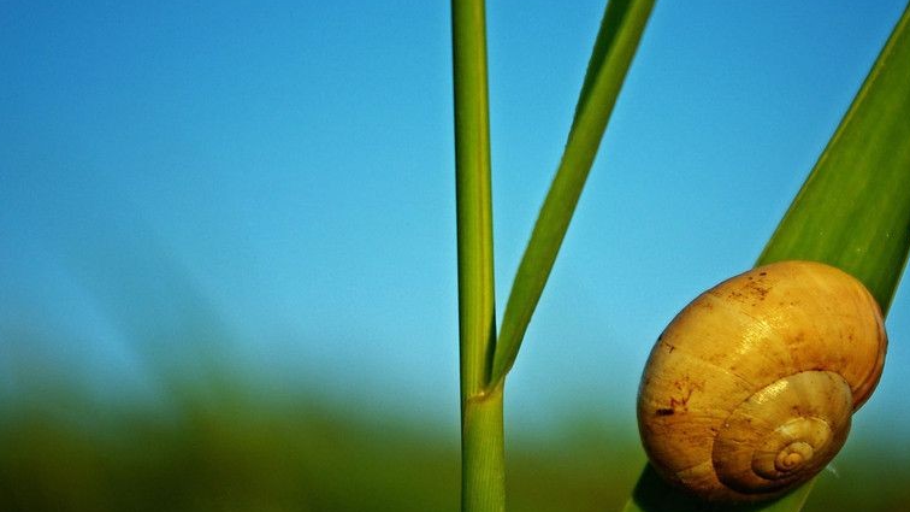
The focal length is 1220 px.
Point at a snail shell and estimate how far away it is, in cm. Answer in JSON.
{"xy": [760, 381], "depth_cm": 8.3}
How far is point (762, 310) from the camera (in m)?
0.08
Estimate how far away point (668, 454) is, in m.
0.08
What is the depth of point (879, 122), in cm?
7.1
